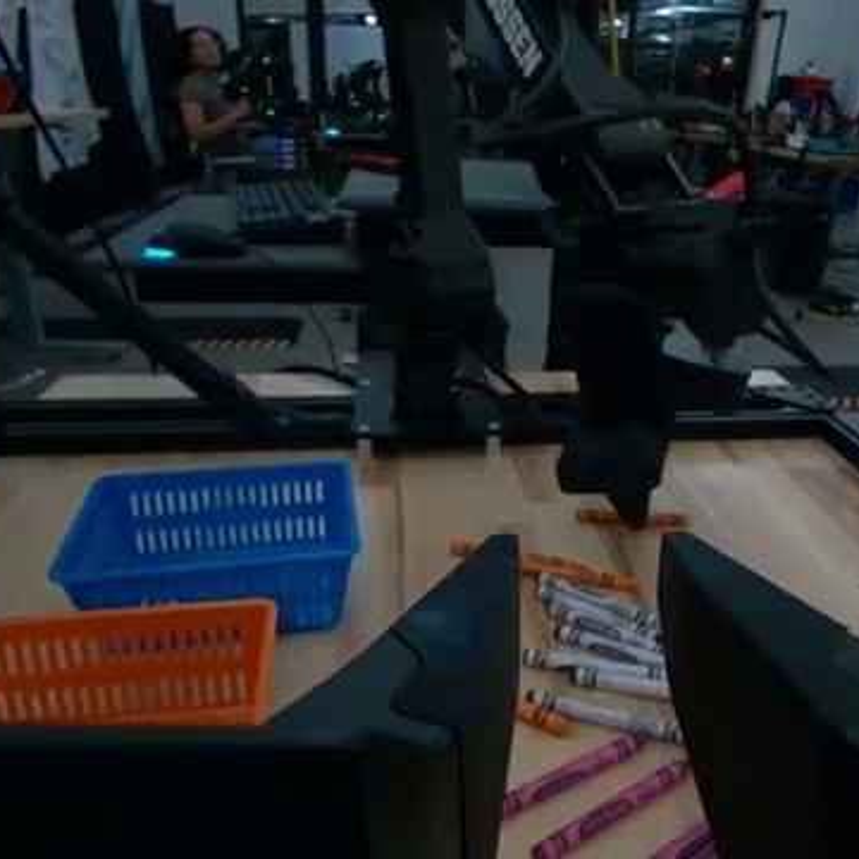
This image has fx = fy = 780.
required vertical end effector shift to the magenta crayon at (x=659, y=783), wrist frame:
21 cm down
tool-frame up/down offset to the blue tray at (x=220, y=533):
18 cm down
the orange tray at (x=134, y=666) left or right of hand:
left
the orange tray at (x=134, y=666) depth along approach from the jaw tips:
20 cm
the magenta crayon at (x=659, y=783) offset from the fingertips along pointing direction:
17 cm
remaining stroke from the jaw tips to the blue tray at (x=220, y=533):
35 cm
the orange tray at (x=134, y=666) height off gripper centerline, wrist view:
17 cm down
